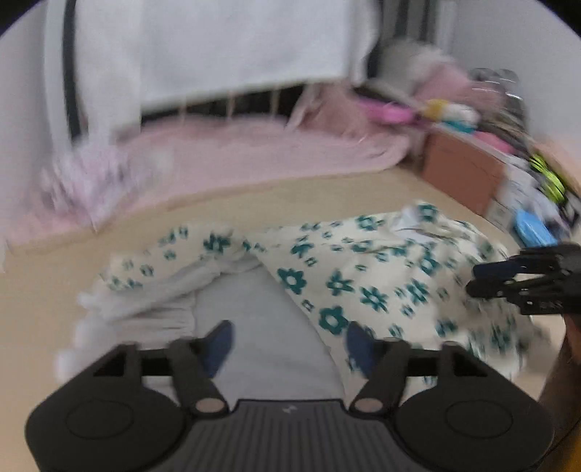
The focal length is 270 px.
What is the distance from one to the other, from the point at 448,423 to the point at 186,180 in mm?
406

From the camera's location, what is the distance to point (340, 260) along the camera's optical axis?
0.231 m

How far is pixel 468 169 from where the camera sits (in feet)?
1.459

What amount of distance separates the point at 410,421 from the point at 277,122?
673mm

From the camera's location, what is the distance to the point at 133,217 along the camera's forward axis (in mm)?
308

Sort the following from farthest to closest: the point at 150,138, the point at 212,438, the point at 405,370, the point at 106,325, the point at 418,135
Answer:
the point at 418,135
the point at 150,138
the point at 106,325
the point at 405,370
the point at 212,438

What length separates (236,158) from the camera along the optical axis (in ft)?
1.386

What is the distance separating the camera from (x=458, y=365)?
0.253ft

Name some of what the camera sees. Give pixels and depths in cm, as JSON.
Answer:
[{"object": "patterned pink cloth", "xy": [80, 178], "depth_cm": 29.3}, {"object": "white cloth", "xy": [236, 47], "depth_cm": 46.1}, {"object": "brown box", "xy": [461, 171], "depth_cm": 46.1}, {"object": "pink blanket", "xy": [254, 160], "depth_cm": 43.2}]

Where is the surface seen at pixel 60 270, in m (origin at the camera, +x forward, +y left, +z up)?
(0.228, 0.261, -0.006)

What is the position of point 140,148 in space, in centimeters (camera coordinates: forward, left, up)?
(36.3, 24.3, 18.7)

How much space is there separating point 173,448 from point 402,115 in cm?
72.3

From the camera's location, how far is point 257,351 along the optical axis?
185 mm

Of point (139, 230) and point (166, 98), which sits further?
point (166, 98)

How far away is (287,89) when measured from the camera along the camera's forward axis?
64.0 centimetres

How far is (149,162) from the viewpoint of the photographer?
35.6cm

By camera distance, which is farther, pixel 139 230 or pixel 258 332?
pixel 139 230

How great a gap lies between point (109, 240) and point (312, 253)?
23.8cm
